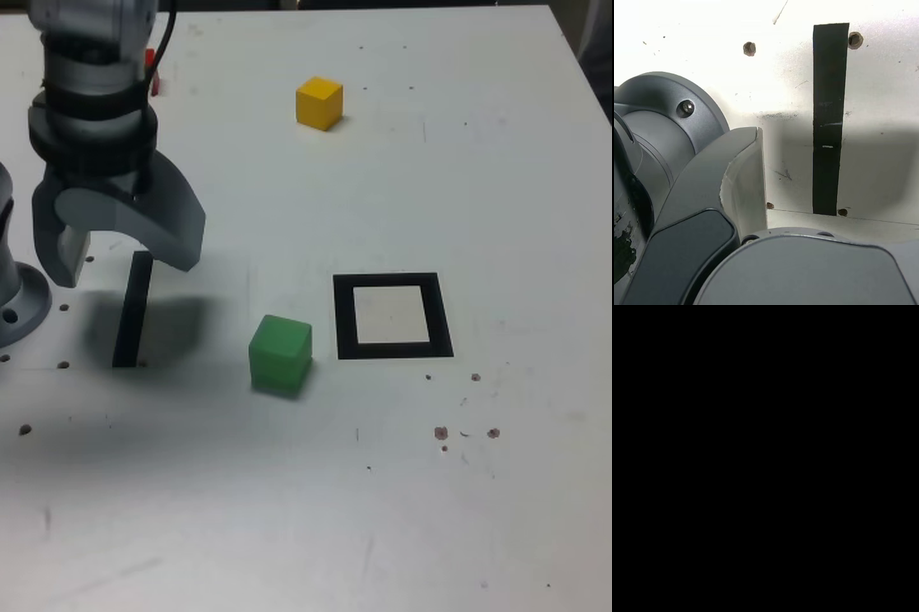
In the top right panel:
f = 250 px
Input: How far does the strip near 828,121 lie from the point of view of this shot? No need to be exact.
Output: 174 mm
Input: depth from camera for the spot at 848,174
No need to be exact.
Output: 193 mm
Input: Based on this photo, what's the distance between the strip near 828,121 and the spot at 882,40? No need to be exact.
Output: 58 mm
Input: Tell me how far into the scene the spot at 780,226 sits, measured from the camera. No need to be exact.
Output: 238 mm
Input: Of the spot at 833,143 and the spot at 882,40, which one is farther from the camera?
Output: the spot at 833,143
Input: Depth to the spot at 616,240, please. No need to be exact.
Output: 120 mm
